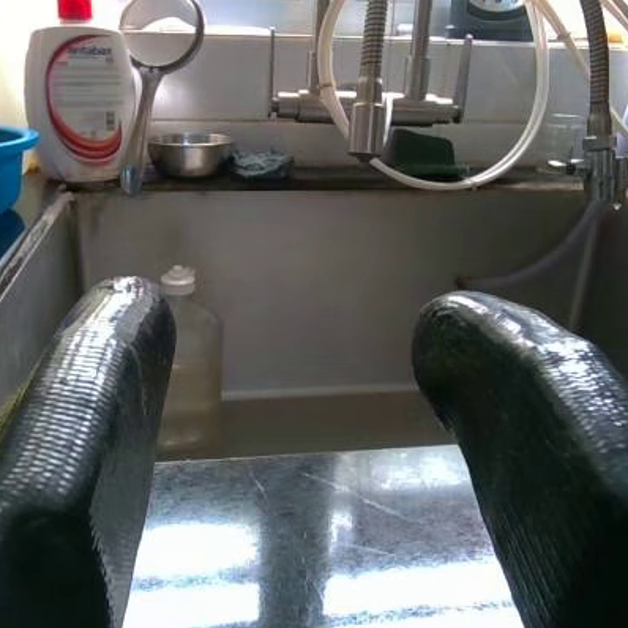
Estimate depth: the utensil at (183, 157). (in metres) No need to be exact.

0.58 metres

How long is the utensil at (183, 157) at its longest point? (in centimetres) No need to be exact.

7 centimetres

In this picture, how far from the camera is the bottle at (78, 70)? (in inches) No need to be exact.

21 inches

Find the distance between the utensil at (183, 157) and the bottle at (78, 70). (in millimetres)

118 millimetres

